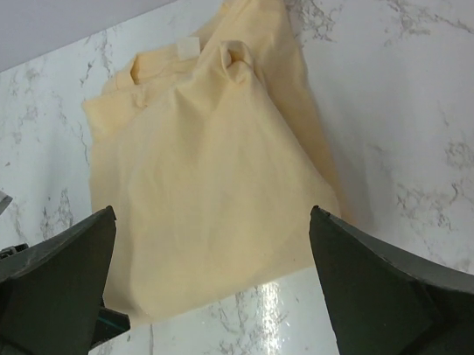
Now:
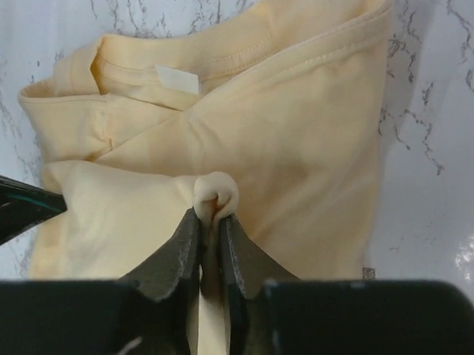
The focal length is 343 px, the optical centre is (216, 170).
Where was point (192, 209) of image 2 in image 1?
moved
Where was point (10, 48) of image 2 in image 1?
[28, 192]
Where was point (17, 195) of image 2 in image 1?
moved
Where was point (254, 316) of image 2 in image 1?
on the gripper
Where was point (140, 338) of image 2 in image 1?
on the gripper
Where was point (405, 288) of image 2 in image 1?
on the gripper
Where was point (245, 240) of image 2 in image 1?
on the gripper
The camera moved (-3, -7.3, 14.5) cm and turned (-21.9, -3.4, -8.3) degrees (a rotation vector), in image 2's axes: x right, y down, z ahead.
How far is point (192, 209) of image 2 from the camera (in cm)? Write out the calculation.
Match in image 1: it moved, so can't triangulate
Depth ≈ 14.3 cm
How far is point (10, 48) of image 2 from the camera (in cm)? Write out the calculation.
Match in image 1: (28, 192)
Lens distortion: small
Corrected for the turn = (28, 192) rotated by (21.9, 3.4, 8.3) degrees = (51, 31)
Shift in x = 51 − 10 = 41 px
Pixels from centre = 51 − 216 = -165 px
Depth = (focal length × move right − pixels from centre × move ahead) / shift = (343 × (-3) − (-165) × 14.5) / 41 = (-1029 − (-2392.5)) / 41 = 1363.5 / 41 = 33.3 cm
